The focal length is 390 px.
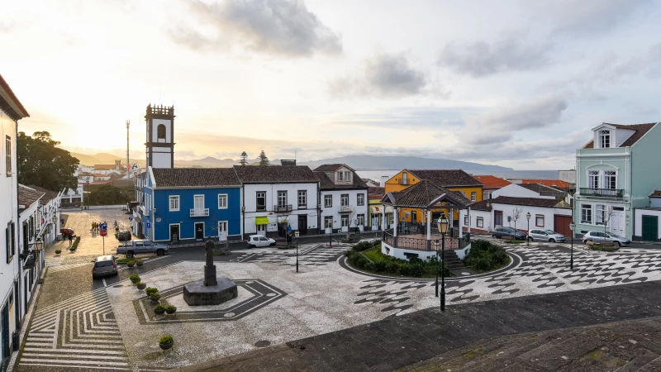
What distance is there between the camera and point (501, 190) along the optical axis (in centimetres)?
5344

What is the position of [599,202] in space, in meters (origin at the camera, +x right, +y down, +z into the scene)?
(26.56, 1.67, 38.22)

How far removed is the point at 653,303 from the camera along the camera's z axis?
18.5m

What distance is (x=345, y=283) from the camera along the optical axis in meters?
23.8

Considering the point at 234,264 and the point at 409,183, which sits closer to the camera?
the point at 234,264

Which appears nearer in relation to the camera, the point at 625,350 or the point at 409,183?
the point at 625,350

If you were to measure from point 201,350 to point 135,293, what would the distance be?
403 inches

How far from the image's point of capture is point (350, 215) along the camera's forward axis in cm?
4953

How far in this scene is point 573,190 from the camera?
44562mm

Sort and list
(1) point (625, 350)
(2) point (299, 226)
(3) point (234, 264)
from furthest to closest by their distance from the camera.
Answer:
(2) point (299, 226) → (3) point (234, 264) → (1) point (625, 350)

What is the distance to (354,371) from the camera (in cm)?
1264

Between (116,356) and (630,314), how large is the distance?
21475 mm

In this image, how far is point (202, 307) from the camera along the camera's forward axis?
19891mm

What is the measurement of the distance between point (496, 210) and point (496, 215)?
0.62 metres

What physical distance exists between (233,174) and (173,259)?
47.8 feet

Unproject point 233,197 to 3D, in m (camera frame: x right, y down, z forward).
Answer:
(-10.83, 1.34, 43.19)

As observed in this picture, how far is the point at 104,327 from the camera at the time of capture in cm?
1728

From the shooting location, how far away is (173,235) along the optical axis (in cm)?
4059

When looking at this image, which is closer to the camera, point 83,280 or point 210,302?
point 210,302

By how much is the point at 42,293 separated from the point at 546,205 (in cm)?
4585

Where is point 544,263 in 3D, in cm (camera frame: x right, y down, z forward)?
(1559, 562, 2814)

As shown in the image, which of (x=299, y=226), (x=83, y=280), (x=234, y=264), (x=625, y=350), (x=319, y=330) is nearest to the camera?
(x=625, y=350)

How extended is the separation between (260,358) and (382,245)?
1852 cm
